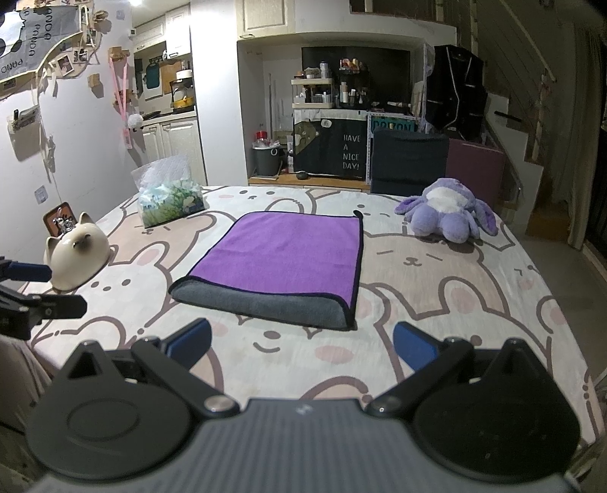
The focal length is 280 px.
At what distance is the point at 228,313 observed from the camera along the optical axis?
414 millimetres

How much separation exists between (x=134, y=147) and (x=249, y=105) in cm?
134.6

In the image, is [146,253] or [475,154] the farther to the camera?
[475,154]

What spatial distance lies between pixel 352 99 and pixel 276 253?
6.352 feet

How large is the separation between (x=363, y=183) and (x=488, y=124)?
1.189m

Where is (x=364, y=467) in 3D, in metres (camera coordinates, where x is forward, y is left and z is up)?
(0.038, -0.011, -0.037)

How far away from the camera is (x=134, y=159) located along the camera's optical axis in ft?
3.862

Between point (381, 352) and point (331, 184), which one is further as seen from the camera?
point (331, 184)

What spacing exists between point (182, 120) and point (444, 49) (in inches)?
89.85

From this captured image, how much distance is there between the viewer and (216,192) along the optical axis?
32.99 inches

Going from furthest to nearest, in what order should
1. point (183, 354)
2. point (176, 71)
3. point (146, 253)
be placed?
point (176, 71), point (146, 253), point (183, 354)

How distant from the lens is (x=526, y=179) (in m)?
1.786

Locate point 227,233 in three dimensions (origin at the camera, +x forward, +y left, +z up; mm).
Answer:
(609, 167, 54)

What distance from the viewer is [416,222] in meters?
0.560

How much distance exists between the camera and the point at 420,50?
160.9 centimetres

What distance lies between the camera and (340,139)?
2.144m

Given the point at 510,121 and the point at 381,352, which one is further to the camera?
the point at 510,121

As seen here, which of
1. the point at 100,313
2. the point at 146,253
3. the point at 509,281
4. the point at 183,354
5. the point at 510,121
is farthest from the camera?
the point at 510,121

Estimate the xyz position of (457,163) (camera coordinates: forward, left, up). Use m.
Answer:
(1.681, -1.075, 0.659)

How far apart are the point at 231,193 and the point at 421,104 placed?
5.839 feet

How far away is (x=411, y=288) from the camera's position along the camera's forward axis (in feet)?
1.467

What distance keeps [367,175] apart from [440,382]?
7.522 ft

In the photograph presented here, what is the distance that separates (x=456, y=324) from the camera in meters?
0.374
